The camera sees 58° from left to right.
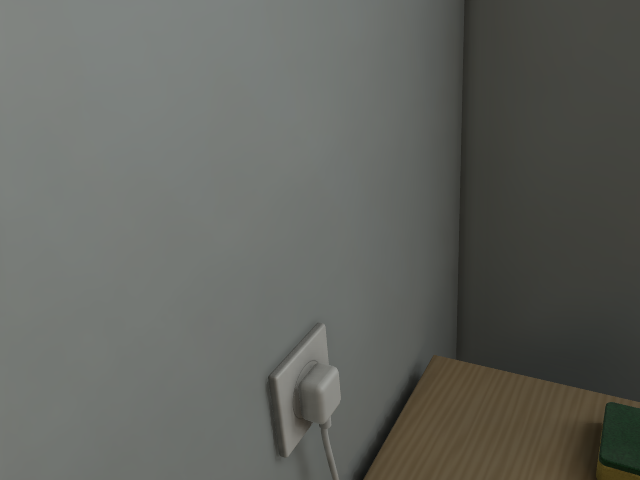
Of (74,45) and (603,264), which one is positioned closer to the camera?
(74,45)

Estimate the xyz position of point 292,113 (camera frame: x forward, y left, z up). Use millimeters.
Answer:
(430, 21, 94)

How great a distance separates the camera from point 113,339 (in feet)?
0.996

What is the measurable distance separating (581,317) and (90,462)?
0.778 meters

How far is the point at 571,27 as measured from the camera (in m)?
0.731

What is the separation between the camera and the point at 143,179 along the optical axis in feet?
1.008

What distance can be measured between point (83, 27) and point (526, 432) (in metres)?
0.610

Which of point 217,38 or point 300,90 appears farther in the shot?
point 300,90

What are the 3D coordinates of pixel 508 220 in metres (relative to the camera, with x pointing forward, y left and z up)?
(0.873, -0.285, 0.029)

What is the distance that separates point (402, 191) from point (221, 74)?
1.149ft

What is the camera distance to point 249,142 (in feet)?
1.271

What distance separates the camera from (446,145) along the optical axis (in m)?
0.794

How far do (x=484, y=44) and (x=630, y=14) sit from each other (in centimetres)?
17.6

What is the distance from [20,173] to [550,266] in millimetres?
789

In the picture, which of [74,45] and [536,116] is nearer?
[74,45]

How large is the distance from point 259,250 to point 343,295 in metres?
0.162

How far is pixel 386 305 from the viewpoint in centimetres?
66.7

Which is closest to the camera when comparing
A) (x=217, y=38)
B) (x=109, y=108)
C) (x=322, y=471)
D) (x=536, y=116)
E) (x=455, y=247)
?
(x=109, y=108)

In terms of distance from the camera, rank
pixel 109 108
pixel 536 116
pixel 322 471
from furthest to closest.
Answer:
pixel 536 116 > pixel 322 471 > pixel 109 108

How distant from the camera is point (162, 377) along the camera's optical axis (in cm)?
34.2

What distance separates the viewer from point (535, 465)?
0.614 metres

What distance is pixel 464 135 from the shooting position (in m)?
0.852

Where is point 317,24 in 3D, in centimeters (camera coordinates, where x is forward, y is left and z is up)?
(44.5, 0.2, 16.6)
